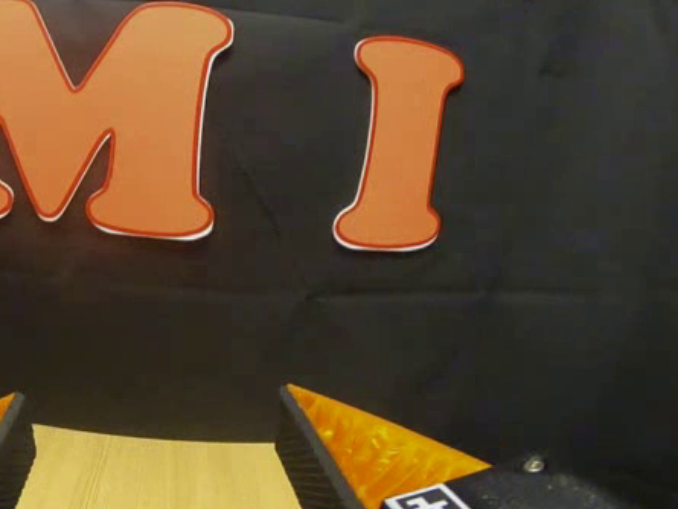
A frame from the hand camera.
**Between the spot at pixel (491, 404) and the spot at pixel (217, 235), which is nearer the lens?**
the spot at pixel (217, 235)

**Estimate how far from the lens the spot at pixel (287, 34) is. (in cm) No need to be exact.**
52 cm

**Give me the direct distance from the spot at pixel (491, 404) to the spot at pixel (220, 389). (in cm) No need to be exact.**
47 cm

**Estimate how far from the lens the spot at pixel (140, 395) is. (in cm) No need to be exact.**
61 cm

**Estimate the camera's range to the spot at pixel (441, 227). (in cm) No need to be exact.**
65 cm

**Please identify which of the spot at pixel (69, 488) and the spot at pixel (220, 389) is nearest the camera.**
the spot at pixel (69, 488)

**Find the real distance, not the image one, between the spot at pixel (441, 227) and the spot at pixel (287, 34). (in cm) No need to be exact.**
34 cm

